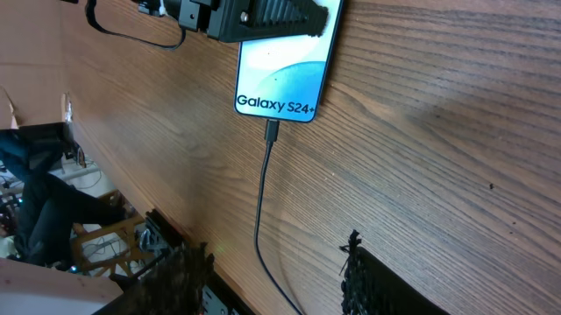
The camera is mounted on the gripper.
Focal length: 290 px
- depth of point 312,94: 261 mm
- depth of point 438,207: 233 mm
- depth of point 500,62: 187 mm
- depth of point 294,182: 322 mm
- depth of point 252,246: 398 mm
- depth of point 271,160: 337 mm
